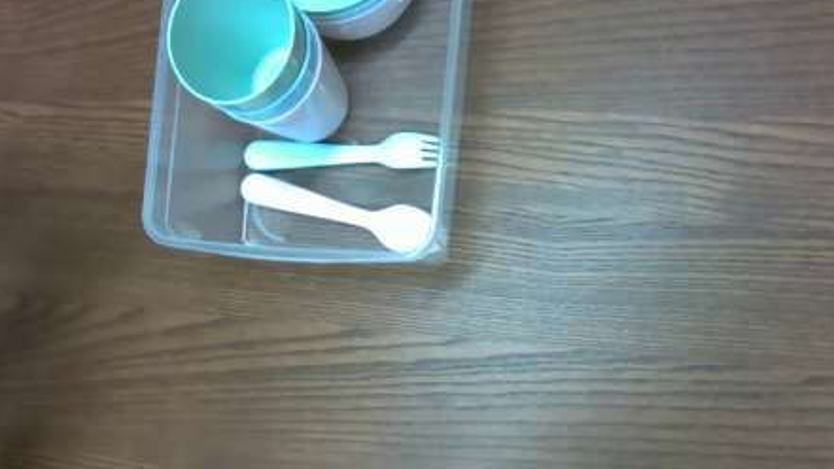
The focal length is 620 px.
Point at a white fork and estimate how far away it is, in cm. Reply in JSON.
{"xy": [405, 150], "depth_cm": 42.5}
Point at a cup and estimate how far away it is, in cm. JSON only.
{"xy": [250, 61], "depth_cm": 38.5}
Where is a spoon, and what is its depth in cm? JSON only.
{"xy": [398, 224], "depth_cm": 42.6}
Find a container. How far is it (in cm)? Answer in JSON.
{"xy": [401, 69], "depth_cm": 44.6}
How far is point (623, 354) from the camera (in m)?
0.409
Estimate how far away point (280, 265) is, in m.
0.459
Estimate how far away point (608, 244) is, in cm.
41.4
